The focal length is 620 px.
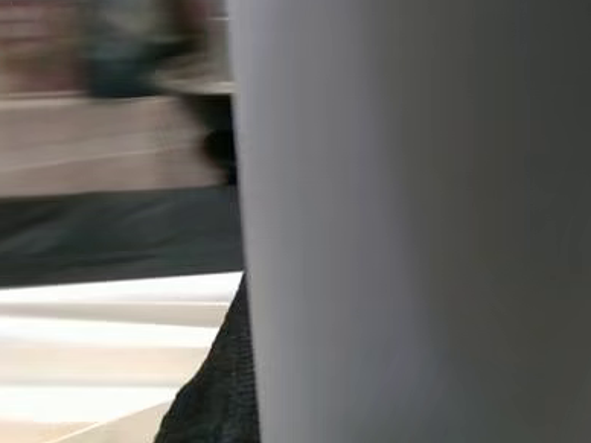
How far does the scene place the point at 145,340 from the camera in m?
0.438

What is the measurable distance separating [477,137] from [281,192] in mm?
18

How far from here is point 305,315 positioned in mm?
57

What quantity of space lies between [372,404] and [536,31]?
34 millimetres

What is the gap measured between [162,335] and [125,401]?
50 mm

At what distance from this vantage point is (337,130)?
0.159 ft

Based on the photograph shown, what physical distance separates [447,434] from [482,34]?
0.034 m

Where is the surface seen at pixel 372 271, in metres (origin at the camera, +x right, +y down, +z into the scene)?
(0.006, 0.004, 0.051)

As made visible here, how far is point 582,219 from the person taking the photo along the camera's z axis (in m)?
0.045

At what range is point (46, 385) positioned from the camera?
0.433m

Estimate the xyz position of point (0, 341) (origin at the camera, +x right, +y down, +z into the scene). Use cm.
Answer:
(-20.1, 8.3, 44.6)

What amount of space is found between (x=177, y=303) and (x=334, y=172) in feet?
1.453

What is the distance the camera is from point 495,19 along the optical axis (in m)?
0.041

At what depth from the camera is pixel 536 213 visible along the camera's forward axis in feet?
0.149

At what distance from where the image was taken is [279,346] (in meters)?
0.061

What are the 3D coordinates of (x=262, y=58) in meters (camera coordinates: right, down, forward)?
(-0.003, -0.013, 0.052)

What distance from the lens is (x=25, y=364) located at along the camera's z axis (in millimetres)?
439
